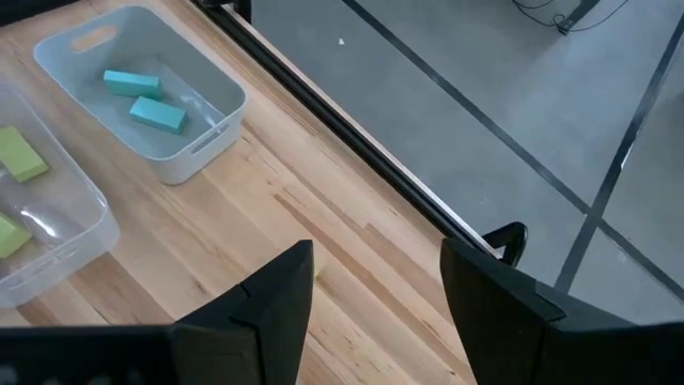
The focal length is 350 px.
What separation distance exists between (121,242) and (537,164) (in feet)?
6.584

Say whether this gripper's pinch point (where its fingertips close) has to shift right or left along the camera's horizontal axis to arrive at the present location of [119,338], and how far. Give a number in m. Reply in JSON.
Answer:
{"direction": "left", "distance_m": 0.034}

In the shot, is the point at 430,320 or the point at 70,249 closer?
the point at 70,249

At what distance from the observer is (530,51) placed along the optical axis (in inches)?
91.73

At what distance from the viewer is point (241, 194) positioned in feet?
1.475

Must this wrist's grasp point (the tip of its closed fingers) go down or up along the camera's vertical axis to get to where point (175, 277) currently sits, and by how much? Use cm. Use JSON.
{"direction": "down", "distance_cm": 7.6}

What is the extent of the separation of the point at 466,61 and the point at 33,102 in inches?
83.37

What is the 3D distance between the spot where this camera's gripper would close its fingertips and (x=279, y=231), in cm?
35.1

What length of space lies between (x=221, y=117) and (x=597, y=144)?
7.870 ft

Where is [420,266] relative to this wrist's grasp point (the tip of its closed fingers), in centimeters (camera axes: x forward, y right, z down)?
(37.3, 8.9, 8.3)

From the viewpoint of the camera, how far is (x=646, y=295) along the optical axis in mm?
1755

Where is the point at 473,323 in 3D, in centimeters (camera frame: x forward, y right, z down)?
(8.5, 3.1, 3.2)

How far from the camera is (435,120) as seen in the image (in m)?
1.816

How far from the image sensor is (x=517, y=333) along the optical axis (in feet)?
0.222

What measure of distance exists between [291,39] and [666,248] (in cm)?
236.1

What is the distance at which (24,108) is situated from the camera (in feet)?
1.352

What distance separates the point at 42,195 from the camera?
381 mm

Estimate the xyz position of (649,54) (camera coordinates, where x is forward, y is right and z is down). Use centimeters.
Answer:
(278.0, 242.4, -112.6)

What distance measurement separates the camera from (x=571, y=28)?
2.580 m

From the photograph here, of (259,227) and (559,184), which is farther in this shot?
(559,184)

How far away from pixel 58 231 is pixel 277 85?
0.334 m

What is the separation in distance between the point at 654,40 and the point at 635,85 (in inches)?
29.86

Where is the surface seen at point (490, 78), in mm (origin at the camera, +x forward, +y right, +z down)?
(2094, 853, -695)

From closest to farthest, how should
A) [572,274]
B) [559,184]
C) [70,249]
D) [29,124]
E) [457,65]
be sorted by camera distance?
1. [70,249]
2. [29,124]
3. [572,274]
4. [559,184]
5. [457,65]

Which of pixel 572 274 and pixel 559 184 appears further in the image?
pixel 559 184

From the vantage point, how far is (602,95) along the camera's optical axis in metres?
2.363

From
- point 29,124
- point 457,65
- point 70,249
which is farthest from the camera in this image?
point 457,65
